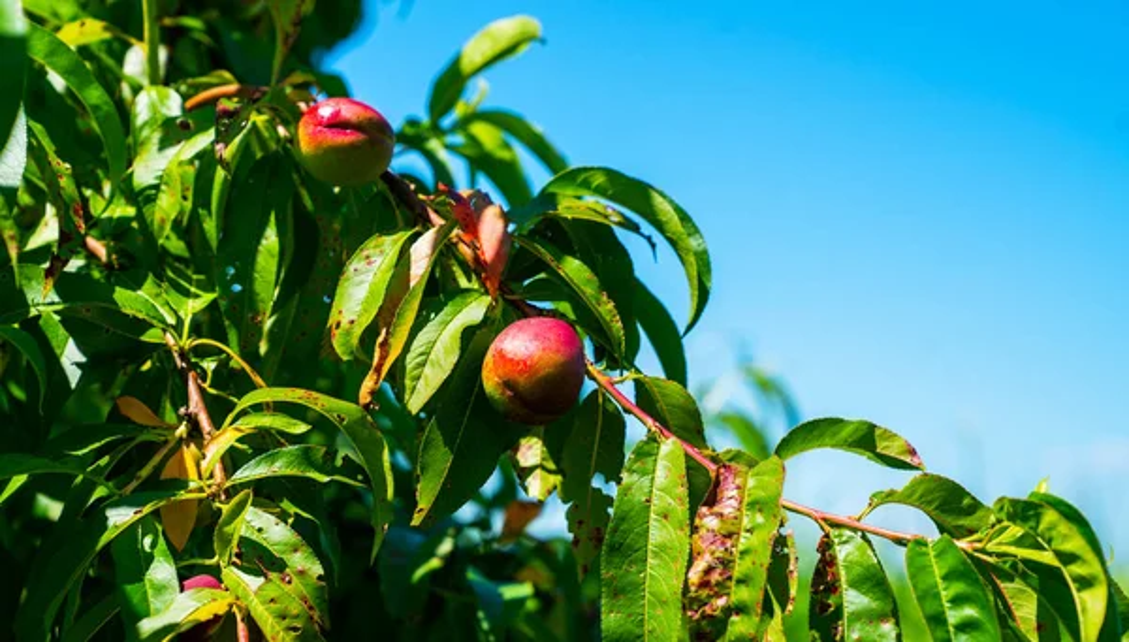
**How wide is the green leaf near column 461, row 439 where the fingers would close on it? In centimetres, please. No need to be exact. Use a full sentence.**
In reality, the green leaf near column 461, row 439 is 4 cm wide.

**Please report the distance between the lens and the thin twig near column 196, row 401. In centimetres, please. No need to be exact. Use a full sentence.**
The range from the camera to the thin twig near column 196, row 401 is 93 cm.

